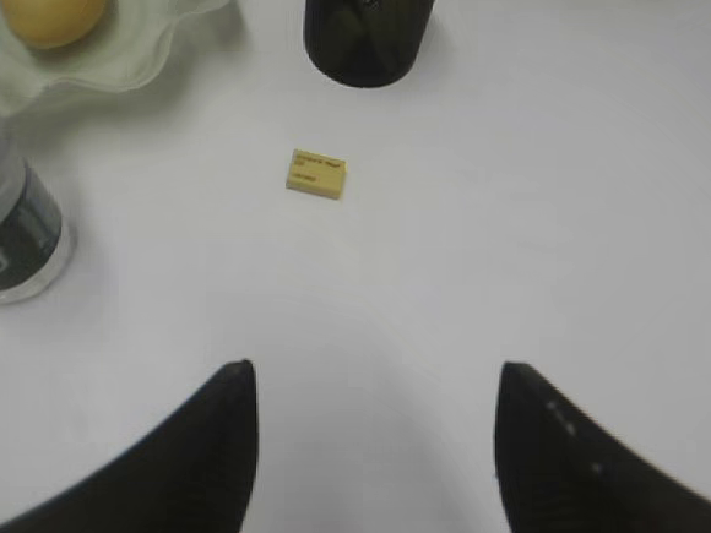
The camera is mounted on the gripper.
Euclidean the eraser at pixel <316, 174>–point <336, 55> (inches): 3
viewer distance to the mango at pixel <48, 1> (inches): 13
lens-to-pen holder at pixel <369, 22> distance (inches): 13
